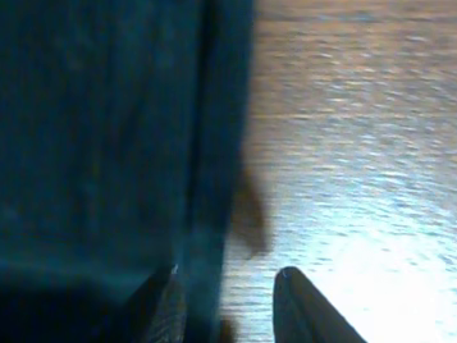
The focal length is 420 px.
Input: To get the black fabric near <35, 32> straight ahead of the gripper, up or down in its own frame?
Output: up
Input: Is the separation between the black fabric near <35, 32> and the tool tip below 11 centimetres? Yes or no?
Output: yes
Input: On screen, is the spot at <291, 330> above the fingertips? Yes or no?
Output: no
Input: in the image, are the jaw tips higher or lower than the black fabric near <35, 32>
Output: lower
